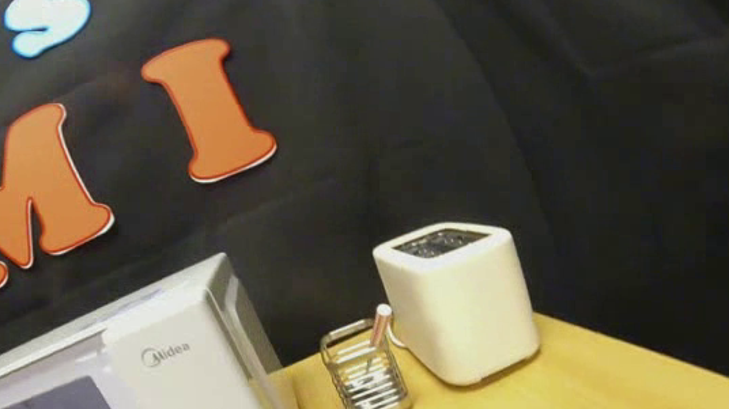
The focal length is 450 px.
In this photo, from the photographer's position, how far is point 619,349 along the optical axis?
15.63 inches

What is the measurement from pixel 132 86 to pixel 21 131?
0.236 m

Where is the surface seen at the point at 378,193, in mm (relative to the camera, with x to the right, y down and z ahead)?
(27, -23, 798)

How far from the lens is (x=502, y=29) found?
2.690 feet

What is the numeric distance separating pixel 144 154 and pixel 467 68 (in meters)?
0.668

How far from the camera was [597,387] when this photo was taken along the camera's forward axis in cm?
34.8

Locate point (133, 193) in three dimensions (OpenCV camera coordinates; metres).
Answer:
(-0.389, -0.036, 0.675)

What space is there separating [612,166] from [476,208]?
296 millimetres

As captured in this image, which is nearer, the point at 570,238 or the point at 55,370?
the point at 55,370

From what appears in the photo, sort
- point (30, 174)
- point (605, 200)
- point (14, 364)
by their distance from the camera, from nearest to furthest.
1. point (14, 364)
2. point (30, 174)
3. point (605, 200)

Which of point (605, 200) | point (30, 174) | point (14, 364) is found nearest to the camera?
point (14, 364)

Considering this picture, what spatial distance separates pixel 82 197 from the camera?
0.646 m

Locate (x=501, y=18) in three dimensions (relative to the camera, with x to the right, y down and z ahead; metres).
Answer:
(0.300, -0.454, 0.811)

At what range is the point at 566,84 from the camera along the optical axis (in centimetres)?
75.6

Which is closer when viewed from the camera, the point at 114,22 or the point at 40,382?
the point at 40,382

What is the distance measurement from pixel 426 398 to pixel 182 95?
0.675 meters

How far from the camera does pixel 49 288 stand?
613mm

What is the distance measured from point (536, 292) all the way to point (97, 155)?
92.4 centimetres

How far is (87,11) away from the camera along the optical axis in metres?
0.684

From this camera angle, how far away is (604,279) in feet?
2.603

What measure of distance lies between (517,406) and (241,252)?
52.4cm

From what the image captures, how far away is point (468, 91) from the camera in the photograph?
2.871 feet

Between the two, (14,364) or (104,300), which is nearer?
(14,364)
